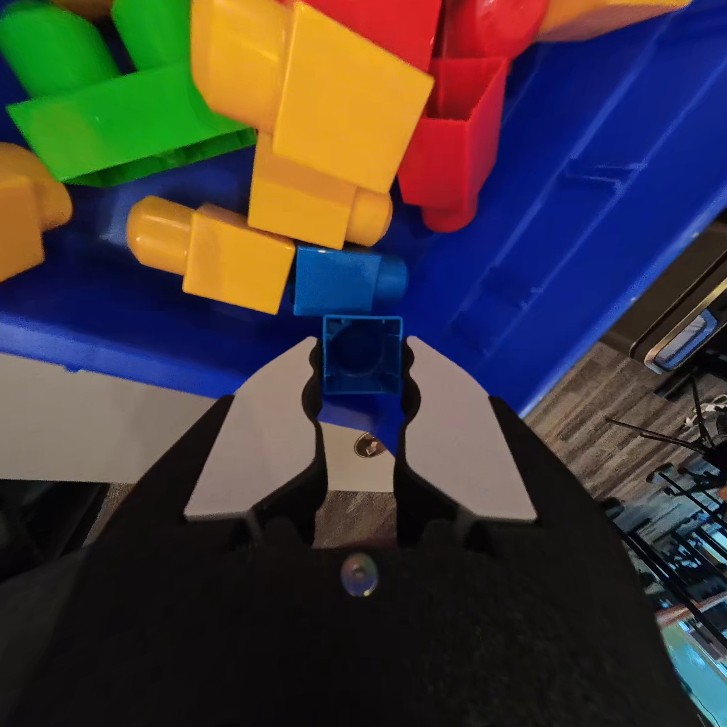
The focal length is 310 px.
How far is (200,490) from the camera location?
66mm

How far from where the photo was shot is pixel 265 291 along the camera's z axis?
0.428 ft

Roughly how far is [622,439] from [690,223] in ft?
8.84

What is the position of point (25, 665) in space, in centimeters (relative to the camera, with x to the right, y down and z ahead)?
(-23.9, 21.4, 21.6)

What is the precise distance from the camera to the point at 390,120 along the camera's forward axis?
8.7cm

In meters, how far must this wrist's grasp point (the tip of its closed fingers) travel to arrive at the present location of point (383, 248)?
0.06

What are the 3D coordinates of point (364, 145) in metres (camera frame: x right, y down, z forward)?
(0.000, -0.065, 0.090)

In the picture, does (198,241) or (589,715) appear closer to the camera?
(589,715)

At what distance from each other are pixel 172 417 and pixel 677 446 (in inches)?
140.83

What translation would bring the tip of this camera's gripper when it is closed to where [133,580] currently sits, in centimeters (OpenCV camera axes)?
(-3.8, 4.6, -9.2)

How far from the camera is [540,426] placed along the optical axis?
5.592ft

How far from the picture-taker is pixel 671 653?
3.31m

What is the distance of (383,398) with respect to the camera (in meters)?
0.17

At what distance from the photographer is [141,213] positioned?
110 millimetres

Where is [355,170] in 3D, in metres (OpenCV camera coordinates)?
(-0.003, -0.060, 0.095)

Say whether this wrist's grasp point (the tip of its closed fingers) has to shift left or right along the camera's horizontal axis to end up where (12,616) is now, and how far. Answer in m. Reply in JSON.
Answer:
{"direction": "left", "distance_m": 0.271}

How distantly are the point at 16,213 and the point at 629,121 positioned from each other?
0.20 meters

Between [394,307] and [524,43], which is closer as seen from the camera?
[524,43]

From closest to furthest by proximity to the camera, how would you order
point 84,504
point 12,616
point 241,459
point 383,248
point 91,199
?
point 241,459 < point 91,199 < point 383,248 < point 12,616 < point 84,504

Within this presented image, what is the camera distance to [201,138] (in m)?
0.10

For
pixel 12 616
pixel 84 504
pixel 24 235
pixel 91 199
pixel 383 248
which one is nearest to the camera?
pixel 24 235

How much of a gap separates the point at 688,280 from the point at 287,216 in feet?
4.07

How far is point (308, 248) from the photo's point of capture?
0.13m

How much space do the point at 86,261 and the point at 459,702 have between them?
0.602ft

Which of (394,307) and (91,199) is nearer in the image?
(91,199)

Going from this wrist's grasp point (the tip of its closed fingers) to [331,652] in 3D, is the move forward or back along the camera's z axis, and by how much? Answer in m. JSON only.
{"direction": "back", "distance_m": 0.102}

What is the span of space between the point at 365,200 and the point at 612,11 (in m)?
0.09
